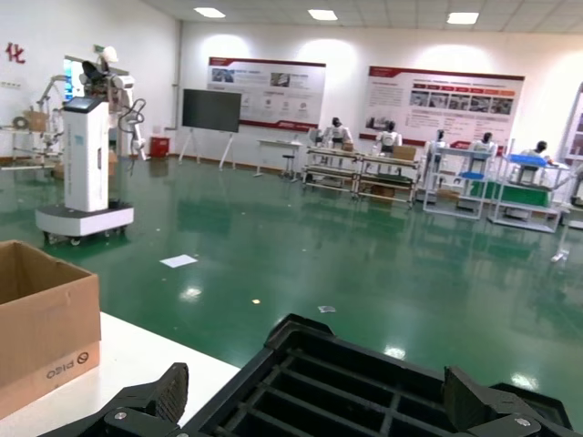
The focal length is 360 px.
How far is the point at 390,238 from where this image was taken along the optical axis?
4434 millimetres

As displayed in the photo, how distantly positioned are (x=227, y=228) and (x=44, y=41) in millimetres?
4964

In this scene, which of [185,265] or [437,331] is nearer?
[437,331]

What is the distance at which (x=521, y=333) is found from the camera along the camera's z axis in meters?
2.37

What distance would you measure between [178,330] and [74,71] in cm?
648.4

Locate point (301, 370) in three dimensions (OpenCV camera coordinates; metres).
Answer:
(0.010, 0.199, 0.470)

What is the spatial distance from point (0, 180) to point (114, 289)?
13.313 ft

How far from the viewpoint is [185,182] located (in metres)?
6.32

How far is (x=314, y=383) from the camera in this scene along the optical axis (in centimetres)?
43.1

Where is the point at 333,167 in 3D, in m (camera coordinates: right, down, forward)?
(0.799, -1.065, 7.081)

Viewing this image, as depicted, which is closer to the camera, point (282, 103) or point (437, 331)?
point (437, 331)

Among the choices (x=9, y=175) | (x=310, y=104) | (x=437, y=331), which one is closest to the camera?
(x=437, y=331)

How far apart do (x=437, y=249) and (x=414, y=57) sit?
4289 millimetres

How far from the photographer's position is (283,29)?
7.45 meters

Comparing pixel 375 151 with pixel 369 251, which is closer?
pixel 369 251

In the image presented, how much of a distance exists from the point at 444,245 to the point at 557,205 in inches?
107.17

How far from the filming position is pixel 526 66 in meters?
6.12

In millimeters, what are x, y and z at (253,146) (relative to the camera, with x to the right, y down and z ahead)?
(-872, -1641, 7846)

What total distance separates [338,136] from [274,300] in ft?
16.84

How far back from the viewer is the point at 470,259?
12.944 ft

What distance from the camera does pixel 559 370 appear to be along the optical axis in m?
2.00

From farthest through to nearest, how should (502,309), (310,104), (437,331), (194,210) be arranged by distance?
(310,104) → (194,210) → (502,309) → (437,331)

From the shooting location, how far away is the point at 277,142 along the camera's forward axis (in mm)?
7484
